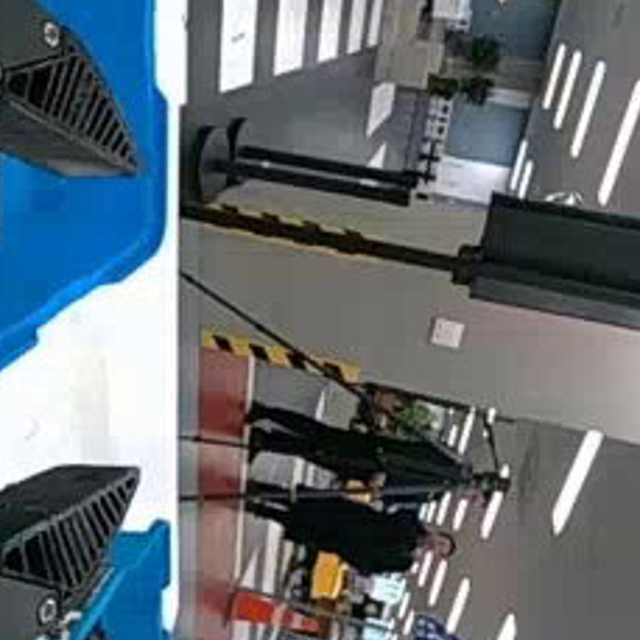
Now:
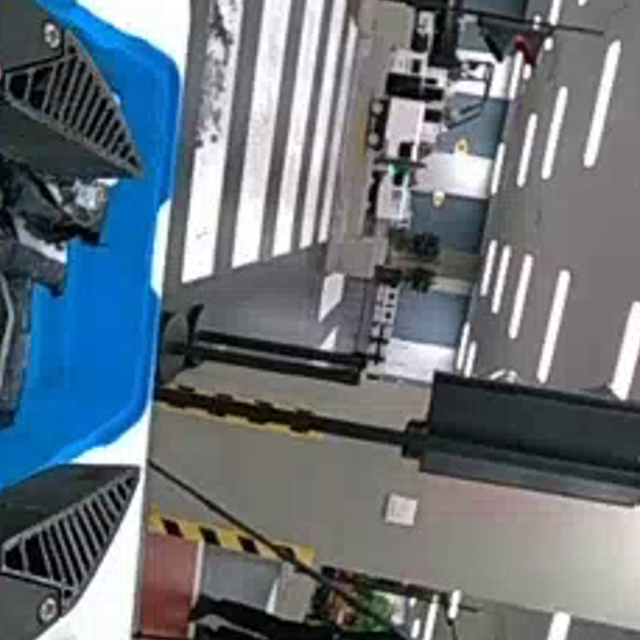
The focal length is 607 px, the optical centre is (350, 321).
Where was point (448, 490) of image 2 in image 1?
[497, 316]
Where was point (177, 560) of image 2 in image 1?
[230, 372]
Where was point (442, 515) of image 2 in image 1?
[489, 339]
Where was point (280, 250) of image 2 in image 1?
[326, 55]
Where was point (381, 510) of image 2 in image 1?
[426, 332]
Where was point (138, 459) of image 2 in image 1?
[168, 288]
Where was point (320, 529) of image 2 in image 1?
[363, 351]
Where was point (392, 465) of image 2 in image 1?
[441, 290]
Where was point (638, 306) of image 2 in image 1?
out of view
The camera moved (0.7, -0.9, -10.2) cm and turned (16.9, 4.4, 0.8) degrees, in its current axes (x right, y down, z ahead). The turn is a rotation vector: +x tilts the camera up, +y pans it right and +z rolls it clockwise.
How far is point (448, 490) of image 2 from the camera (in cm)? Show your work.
In image 1: (497, 316)
Lens distortion: small
Corrected for the turn = (497, 316) rotated by (-16.9, -4.4, -0.8) degrees = (454, 497)
Parallax in y = 497 - 490 = 7 px, too small to triangulate
Depth by eye: about 267.6 cm
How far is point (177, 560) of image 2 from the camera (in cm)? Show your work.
In image 1: (230, 372)
Lens distortion: small
Corrected for the turn = (230, 372) rotated by (-16.9, -4.4, -0.8) degrees = (172, 568)
Parallax in y = 568 - 560 = 8 px, too small to triangulate
Depth by eye: about 333.5 cm
